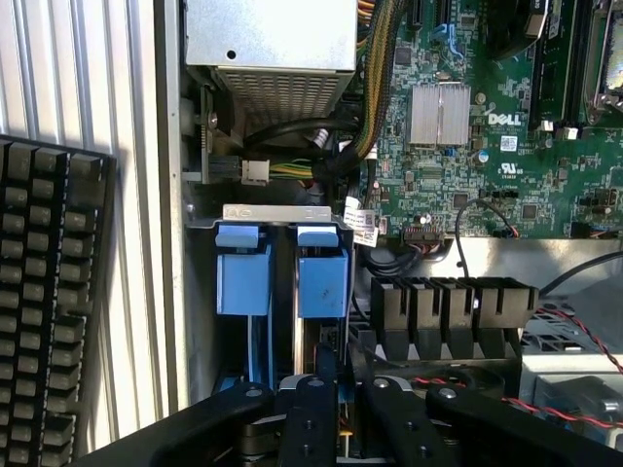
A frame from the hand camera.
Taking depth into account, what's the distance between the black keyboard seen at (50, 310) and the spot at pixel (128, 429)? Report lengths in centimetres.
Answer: 13.6 cm
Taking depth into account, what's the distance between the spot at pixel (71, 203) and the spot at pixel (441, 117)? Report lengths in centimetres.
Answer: 27.9 cm
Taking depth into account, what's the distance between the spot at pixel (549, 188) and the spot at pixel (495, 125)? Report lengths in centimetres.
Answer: 6.9 cm
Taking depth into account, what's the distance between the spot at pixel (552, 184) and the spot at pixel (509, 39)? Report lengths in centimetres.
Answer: 12.7 cm
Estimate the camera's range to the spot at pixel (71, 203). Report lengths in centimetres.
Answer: 27.7 cm
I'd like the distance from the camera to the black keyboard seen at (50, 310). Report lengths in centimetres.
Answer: 28.6 cm
